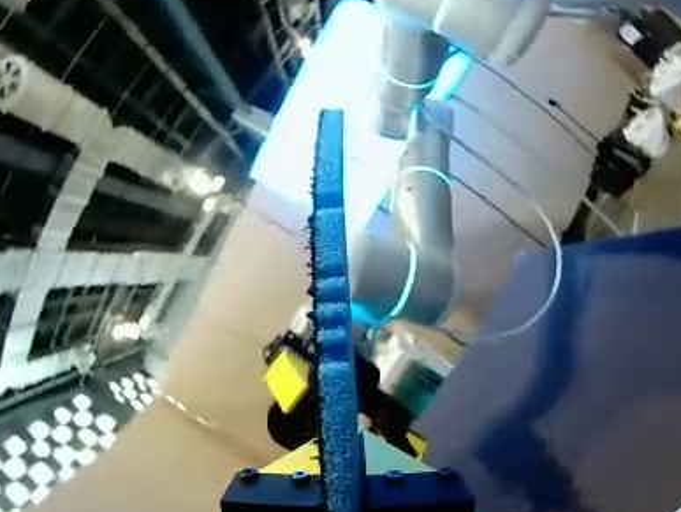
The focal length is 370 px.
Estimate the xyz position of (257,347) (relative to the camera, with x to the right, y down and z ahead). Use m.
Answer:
(-0.563, 0.612, 2.422)

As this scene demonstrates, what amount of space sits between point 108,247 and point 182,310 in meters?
2.261

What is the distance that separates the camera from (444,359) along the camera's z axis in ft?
6.525

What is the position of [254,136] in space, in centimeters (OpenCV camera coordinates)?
(-156.8, -220.5, 645.0)

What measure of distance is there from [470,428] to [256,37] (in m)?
6.161

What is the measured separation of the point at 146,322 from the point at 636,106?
8124 millimetres

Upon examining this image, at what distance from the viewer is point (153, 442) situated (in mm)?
2153

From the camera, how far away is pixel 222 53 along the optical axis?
15.896ft

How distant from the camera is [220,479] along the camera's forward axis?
220.9 cm

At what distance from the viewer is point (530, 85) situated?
2.019 metres

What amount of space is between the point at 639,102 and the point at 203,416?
3.989 meters

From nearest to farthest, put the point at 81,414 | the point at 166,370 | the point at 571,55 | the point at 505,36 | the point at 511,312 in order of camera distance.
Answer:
the point at 505,36, the point at 511,312, the point at 571,55, the point at 166,370, the point at 81,414

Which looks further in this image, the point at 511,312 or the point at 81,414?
the point at 81,414

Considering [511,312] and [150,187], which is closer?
[511,312]

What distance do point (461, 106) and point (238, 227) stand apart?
1593 mm

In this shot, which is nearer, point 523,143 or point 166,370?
point 523,143

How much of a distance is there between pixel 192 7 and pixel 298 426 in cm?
521.0

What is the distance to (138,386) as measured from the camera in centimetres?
639.1

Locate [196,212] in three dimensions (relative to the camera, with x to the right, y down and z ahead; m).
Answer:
(-2.702, -0.864, 6.610)

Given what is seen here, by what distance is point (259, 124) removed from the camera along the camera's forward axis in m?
6.311

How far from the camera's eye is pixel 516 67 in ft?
6.628

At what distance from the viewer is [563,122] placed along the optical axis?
2.014m

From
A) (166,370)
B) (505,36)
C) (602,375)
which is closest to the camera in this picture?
(505,36)
